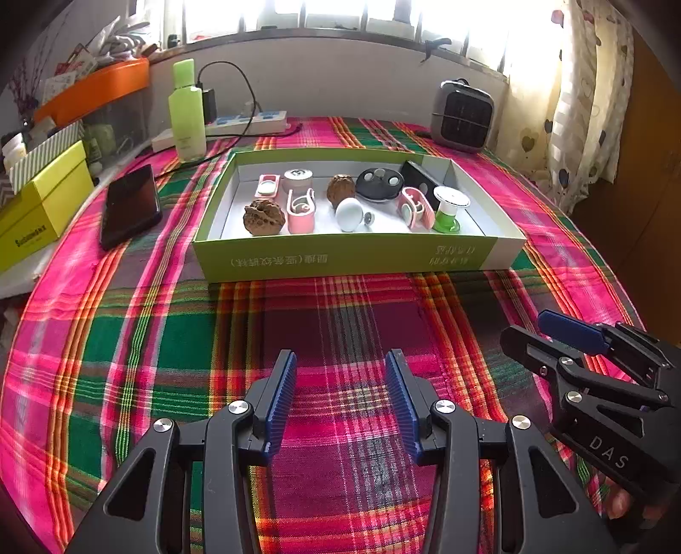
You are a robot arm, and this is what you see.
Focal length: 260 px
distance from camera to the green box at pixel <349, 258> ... 161 mm
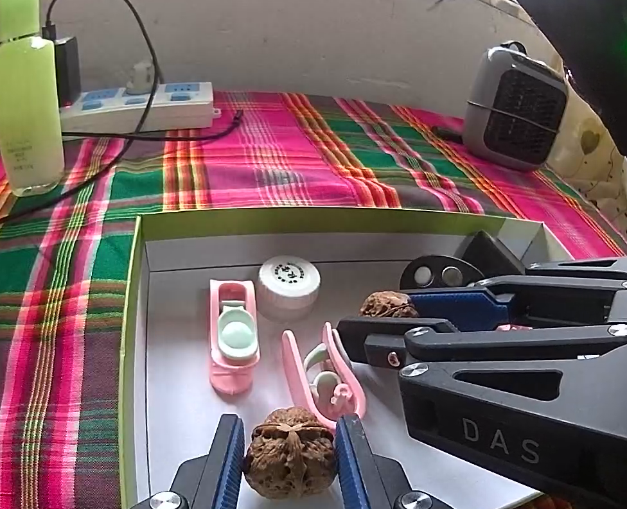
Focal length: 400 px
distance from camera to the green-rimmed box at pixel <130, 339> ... 118 mm
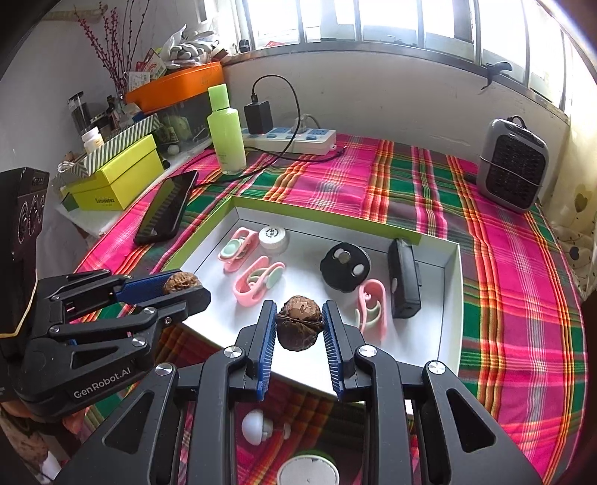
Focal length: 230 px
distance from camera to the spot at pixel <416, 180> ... 304 mm
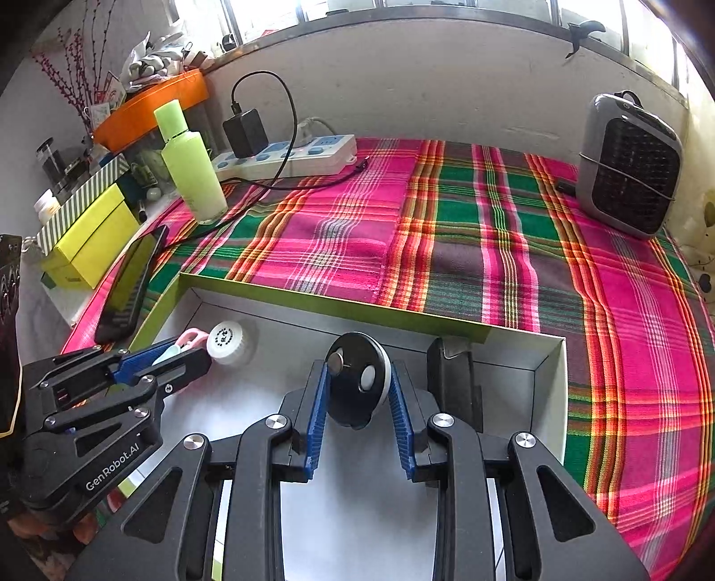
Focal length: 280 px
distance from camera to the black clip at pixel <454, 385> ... 104 mm
